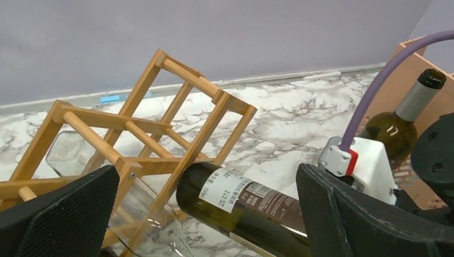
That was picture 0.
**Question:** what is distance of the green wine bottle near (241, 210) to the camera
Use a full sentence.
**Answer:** The range from the camera to the green wine bottle near (241, 210) is 340 millimetres.

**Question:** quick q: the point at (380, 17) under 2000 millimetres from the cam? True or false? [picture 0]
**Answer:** true

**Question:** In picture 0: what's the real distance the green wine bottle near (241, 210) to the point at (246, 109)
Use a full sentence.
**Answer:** Between the green wine bottle near (241, 210) and the point at (246, 109), the distance is 179 millimetres.

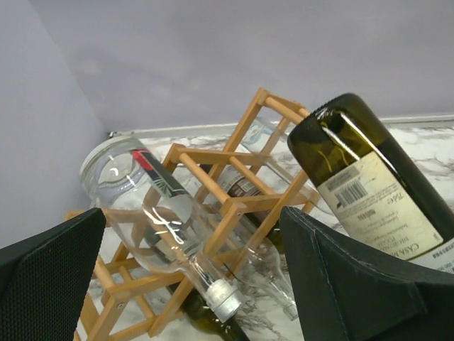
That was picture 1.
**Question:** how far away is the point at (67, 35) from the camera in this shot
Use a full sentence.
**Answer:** From where the picture was taken, the point at (67, 35) is about 578 millimetres away.

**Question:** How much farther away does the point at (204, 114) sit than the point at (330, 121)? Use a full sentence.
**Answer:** Seen from the camera, the point at (204, 114) lies further off than the point at (330, 121) by about 472 millimetres.

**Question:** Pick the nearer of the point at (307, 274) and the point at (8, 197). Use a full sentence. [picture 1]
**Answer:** Out of the point at (307, 274) and the point at (8, 197), closest to the camera is the point at (307, 274).

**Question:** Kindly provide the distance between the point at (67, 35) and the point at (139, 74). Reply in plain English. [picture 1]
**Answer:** Straight-line distance, the point at (67, 35) to the point at (139, 74): 154 millimetres.

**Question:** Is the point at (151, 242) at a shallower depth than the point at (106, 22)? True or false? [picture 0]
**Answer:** true

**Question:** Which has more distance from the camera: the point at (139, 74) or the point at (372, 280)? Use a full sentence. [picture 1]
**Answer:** As for the point at (372, 280) and the point at (139, 74), the farther away is the point at (139, 74).

